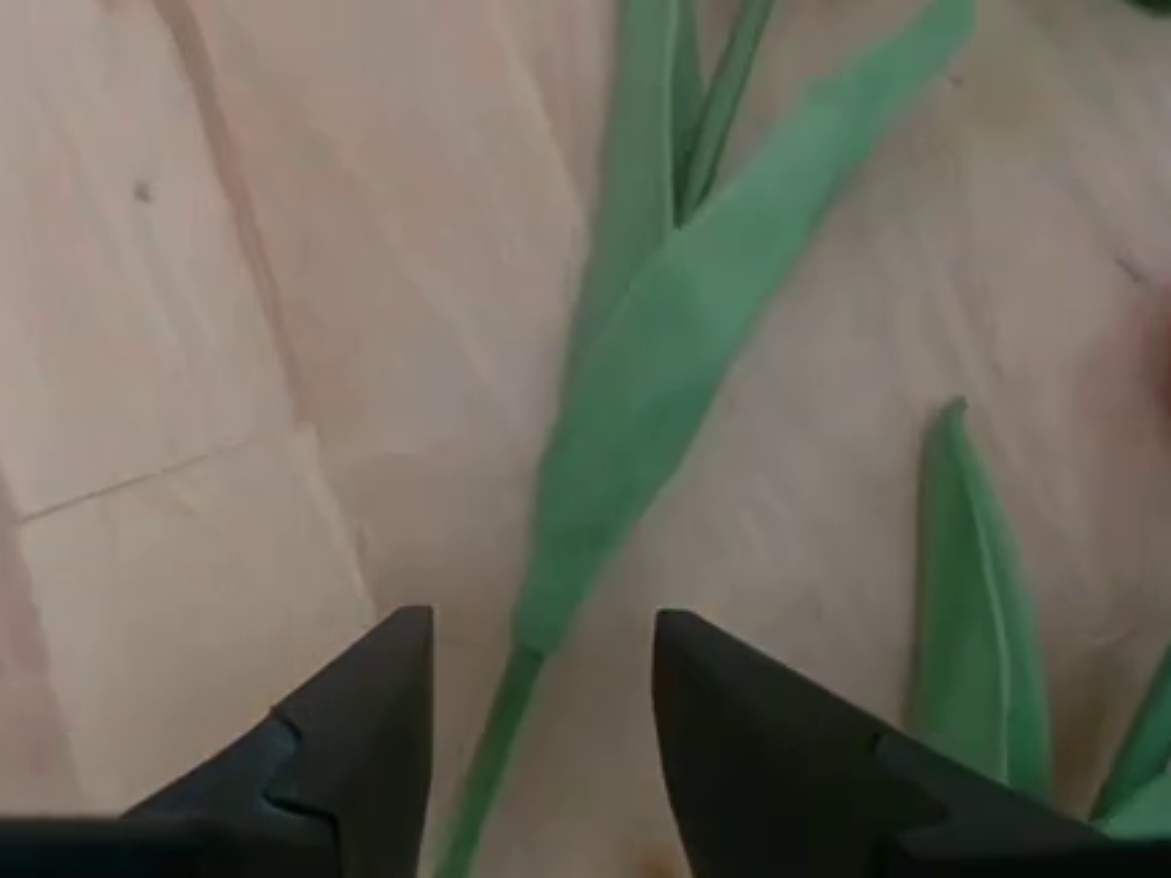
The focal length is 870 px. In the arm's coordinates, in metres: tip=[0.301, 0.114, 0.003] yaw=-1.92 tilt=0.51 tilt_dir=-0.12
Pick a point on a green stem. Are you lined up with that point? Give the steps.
Green stem: pixel (477, 782)
Going straight down, the gripper lands at: (552, 635)
Gap right in the picture ≈ -0.009 m
Gap up in the picture ≈ -0.018 m
Picture right, in the arm's axes = (cos(yaw), sin(yaw)) = (cos(-1.92), sin(-1.92)) = (-0.342, -0.940)
Picture up, in the arm's axes = (-sin(yaw), cos(yaw)) = (0.940, -0.342)
Move = gap right × picture right + gap up × picture up = -0.009 × (-0.342, -0.940) + (-0.018) × (0.940, -0.342) = (-0.014, 0.015) m
Target = tip + move = (0.301, 0.114) + (-0.014, 0.015) = (0.287, 0.129) m
Length of the move = √((-0.014)² + 0.015²) = 0.021 m
Lined up (within 0.02 m)? 0.021 ≥ 0.02, so no
